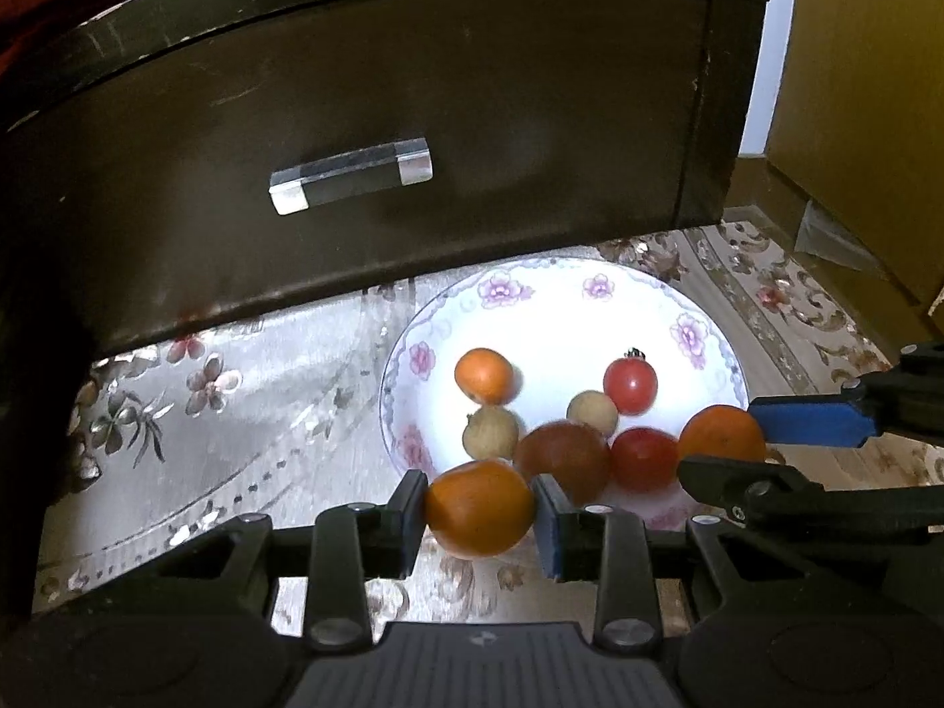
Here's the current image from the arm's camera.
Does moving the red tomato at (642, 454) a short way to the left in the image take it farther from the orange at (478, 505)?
No
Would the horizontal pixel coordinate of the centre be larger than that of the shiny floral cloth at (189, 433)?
Yes
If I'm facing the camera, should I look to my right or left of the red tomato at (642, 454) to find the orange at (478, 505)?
Right
